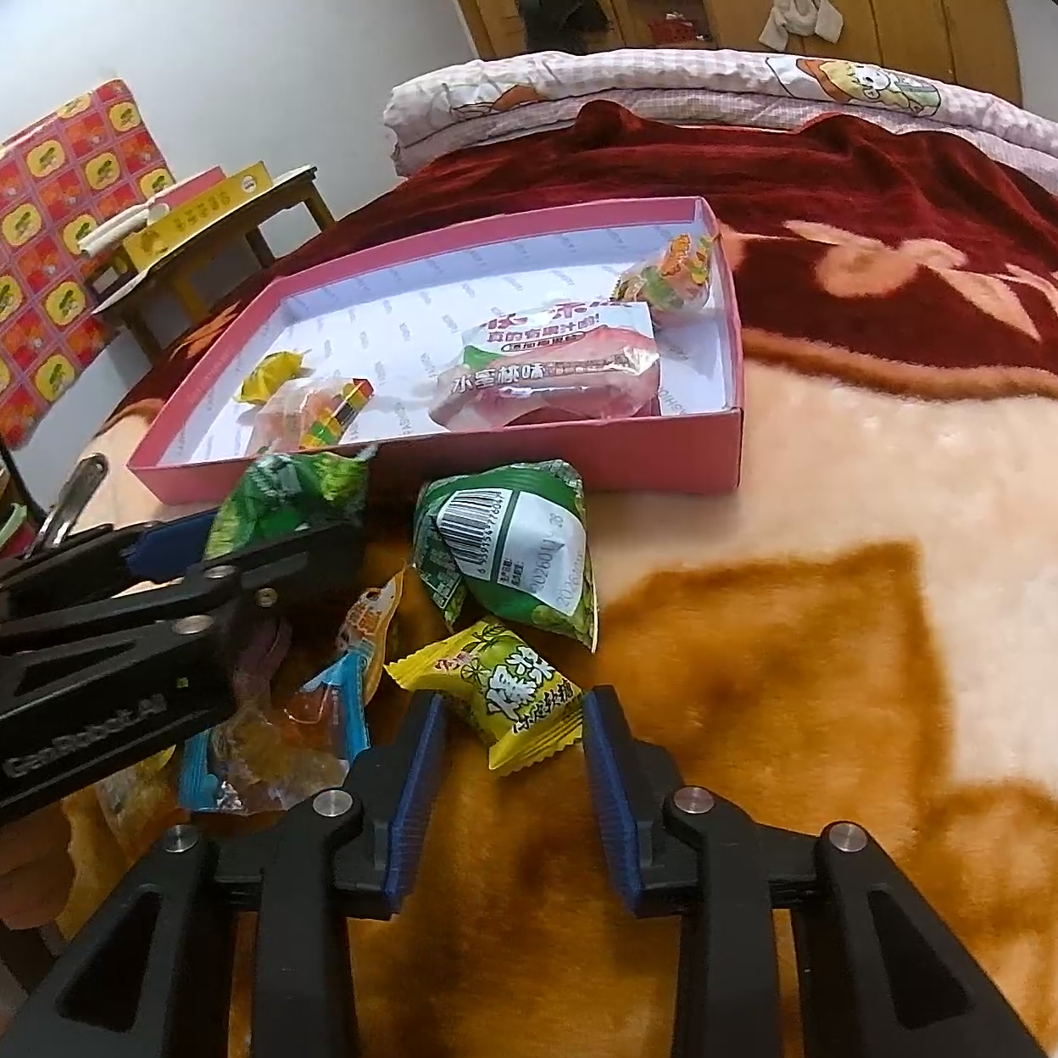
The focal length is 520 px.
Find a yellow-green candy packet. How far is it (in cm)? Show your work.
Position in the image: (505, 690)
Opposite edges: (439, 641), (560, 752)
Size in pixels = √((560 - 439)² + (752 - 641)²) = 164 px
Actual size ≈ 3.9 cm
Depth = focal length · actual size / size in pixels = 520 · 3.9 / 164 = 12.4 cm
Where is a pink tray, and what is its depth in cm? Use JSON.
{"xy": [728, 448], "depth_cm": 12.9}
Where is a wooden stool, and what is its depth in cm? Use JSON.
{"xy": [211, 245], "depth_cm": 88.8}
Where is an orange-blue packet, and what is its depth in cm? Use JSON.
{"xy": [313, 730], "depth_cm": 12.3}
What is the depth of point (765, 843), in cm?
6.8
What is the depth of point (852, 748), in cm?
9.9
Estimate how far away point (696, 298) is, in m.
0.17
